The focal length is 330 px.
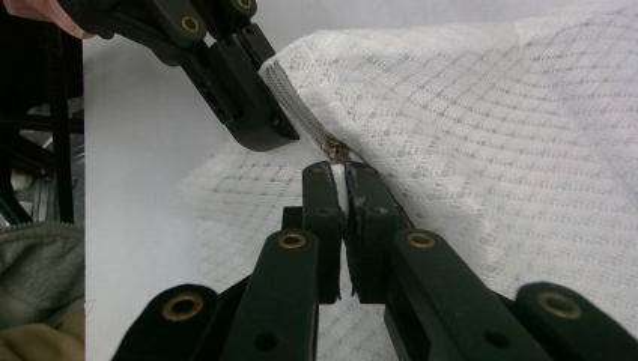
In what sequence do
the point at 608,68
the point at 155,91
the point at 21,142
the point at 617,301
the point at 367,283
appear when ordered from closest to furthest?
the point at 367,283 < the point at 617,301 < the point at 608,68 < the point at 155,91 < the point at 21,142

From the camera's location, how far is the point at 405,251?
0.219 feet

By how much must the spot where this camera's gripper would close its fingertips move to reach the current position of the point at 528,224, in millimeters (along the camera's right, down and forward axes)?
(67, 10, 5)

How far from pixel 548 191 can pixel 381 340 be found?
8.2 centimetres

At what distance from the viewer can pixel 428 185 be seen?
99 mm

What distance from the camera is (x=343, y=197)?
0.301 ft

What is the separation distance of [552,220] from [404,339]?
0.277 ft

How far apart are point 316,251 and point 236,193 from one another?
96 mm

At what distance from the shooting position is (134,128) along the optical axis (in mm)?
193

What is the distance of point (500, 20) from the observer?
162 mm

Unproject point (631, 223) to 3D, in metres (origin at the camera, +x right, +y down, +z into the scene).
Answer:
(0.105, 0.015, 0.109)

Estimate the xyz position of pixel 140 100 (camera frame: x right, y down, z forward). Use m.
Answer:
(-0.110, -0.050, 0.202)

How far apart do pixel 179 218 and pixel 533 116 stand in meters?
0.164

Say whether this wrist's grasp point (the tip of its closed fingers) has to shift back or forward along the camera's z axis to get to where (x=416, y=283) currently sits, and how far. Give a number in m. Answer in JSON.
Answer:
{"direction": "back", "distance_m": 0.053}

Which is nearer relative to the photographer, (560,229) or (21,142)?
(560,229)

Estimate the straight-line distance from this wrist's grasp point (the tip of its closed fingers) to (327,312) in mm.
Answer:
45

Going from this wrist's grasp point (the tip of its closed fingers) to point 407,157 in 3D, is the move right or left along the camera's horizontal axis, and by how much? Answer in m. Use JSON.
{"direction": "right", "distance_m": 0.019}

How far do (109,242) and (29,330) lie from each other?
175 millimetres

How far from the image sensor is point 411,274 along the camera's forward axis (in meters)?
0.061

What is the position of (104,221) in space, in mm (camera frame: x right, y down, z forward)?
(-112, 22, 170)

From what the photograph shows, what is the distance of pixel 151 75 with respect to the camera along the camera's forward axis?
208 mm

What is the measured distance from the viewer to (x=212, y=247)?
14.8 cm

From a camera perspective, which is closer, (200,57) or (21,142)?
(200,57)

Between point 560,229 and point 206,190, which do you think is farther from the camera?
point 206,190

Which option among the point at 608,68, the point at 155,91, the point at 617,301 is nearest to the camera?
the point at 617,301

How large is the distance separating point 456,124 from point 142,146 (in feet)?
0.542

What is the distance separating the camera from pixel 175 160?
0.174 m
